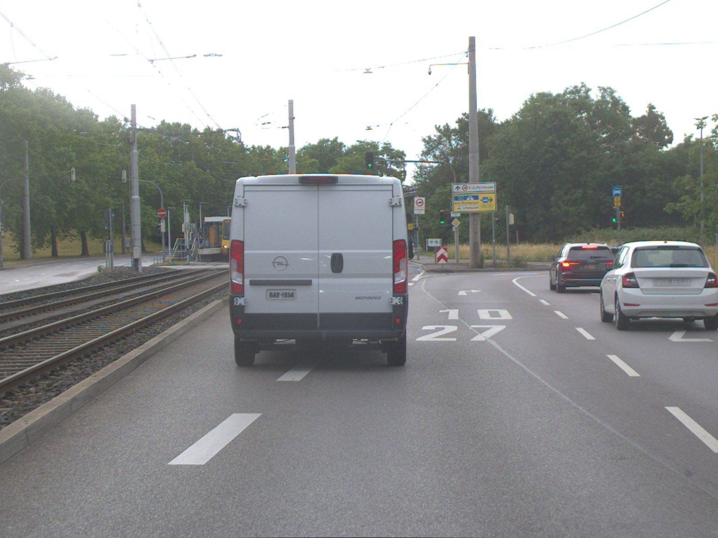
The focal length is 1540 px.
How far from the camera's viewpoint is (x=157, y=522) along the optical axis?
7899 millimetres

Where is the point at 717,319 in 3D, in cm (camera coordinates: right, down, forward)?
(581, 81, 2496)

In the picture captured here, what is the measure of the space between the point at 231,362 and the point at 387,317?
1.90 meters

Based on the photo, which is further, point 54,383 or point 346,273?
point 346,273

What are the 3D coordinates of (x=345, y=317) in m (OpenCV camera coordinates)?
(-0.14, 0.52, 16.65)

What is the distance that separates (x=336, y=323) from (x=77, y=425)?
207 inches

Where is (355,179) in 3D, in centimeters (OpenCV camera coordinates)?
(-4, -97, 1663)

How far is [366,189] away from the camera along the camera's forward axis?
1662cm

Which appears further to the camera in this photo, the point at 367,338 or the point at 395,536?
the point at 367,338

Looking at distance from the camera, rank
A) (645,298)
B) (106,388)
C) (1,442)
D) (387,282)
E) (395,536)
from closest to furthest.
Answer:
(395,536) → (1,442) → (106,388) → (387,282) → (645,298)

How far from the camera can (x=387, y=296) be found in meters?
16.6

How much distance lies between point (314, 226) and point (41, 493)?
325 inches

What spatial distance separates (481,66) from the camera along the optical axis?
78953mm

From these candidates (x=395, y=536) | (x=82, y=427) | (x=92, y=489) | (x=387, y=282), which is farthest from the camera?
(x=387, y=282)

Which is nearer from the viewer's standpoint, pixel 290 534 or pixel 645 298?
pixel 290 534

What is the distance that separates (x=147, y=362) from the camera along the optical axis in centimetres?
1701

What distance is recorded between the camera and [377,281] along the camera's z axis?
16.6 m

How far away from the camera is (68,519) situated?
7.85 metres

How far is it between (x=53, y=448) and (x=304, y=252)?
6.53 metres

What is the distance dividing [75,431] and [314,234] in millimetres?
5683

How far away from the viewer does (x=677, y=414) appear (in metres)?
12.4

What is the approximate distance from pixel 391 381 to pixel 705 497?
6.63m

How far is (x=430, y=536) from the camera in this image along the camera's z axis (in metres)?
7.51
